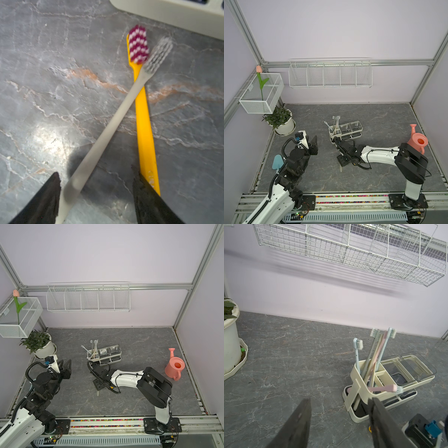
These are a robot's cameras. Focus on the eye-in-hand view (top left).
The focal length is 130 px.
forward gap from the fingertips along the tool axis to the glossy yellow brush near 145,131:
1.5 centimeters.
